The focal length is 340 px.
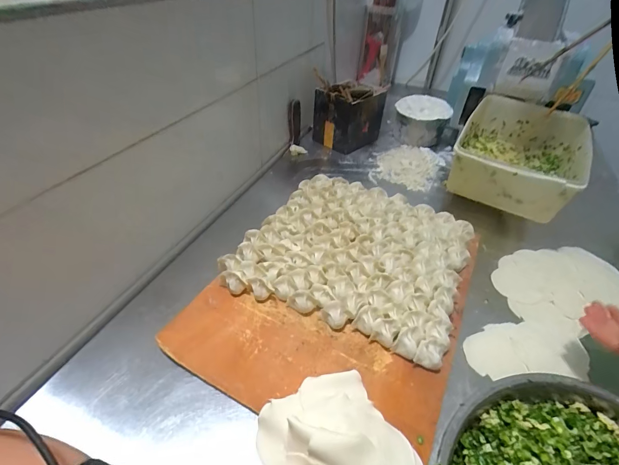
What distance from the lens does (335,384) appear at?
406 mm

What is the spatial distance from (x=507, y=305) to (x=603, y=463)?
0.24 metres

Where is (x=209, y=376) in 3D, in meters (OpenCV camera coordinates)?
(-0.123, 0.178, 0.415)

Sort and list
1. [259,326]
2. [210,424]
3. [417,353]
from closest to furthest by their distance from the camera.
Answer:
[210,424] → [417,353] → [259,326]

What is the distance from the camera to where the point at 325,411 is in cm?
37.4

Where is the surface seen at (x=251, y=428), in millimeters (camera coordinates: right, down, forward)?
(-66, 223, 382)

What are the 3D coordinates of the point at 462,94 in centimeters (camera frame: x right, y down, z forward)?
(37.3, -33.6, 81.8)

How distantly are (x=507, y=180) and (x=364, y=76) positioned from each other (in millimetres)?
773

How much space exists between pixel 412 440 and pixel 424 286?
20.9cm

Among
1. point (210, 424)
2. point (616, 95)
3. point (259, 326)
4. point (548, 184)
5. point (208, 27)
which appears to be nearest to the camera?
point (210, 424)

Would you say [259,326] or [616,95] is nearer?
[259,326]

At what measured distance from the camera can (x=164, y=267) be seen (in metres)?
0.57

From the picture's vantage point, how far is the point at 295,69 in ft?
2.48

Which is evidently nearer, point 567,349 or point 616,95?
point 567,349

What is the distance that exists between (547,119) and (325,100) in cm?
49.6

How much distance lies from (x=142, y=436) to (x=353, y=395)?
24.1 cm

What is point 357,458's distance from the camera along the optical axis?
0.33 m

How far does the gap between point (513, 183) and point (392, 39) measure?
0.81 m

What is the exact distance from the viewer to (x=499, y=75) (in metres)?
0.75

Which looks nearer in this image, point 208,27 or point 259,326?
point 259,326

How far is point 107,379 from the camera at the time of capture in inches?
16.48

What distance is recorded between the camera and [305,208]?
0.63m

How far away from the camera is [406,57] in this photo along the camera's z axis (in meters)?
1.21
